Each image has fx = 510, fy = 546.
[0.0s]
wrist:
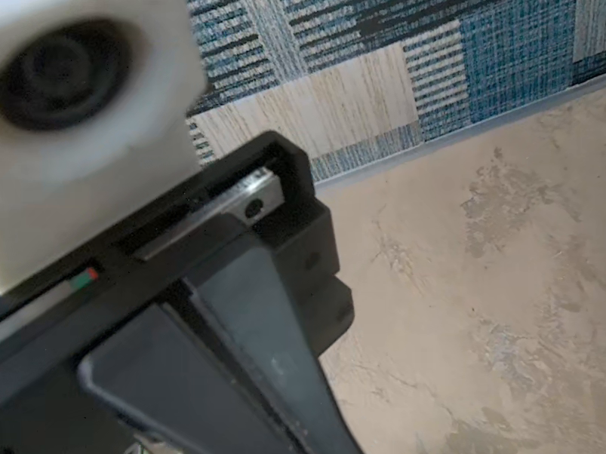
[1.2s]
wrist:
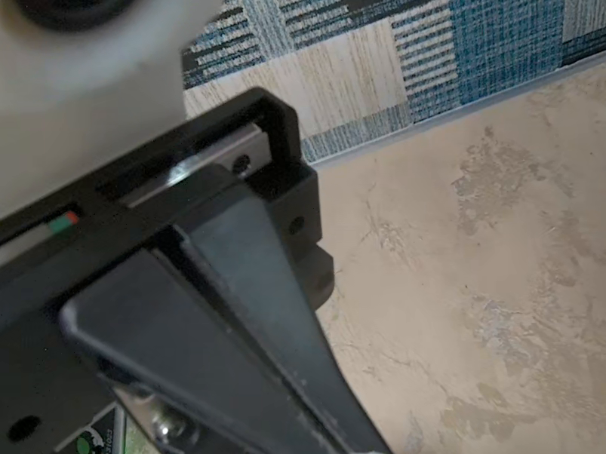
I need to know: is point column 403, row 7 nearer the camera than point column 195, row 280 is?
no
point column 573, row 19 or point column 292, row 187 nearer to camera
point column 292, row 187
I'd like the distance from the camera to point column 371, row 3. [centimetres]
56.0 centimetres
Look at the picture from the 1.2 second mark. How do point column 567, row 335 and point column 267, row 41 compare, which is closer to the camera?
point column 567, row 335
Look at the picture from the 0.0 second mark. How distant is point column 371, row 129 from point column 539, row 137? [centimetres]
21.0 centimetres
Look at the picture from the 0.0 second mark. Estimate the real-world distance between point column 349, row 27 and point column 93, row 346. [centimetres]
51.5 centimetres
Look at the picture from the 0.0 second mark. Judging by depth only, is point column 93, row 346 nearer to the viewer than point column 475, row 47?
yes
